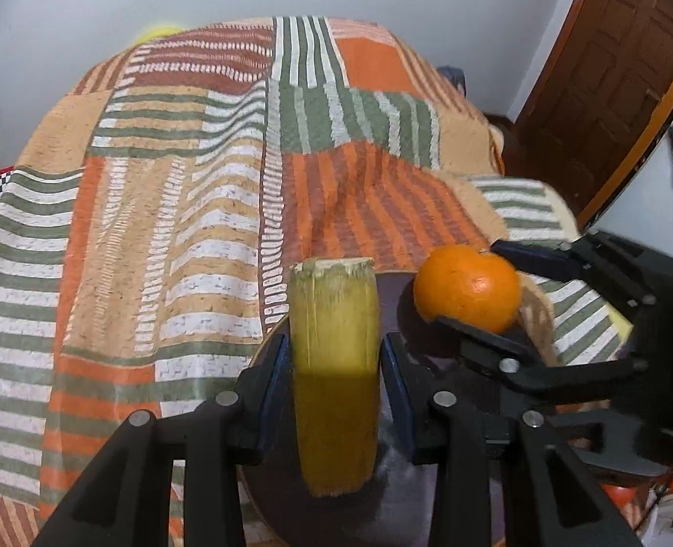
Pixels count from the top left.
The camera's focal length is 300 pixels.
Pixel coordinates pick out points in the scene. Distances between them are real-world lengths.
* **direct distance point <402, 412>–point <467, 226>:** 0.21 metres.
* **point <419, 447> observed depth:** 0.06 metres.
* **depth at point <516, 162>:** 1.57 metres.
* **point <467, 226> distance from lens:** 0.25 metres.
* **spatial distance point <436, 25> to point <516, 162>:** 1.00 metres.
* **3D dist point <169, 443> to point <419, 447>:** 0.06 metres.
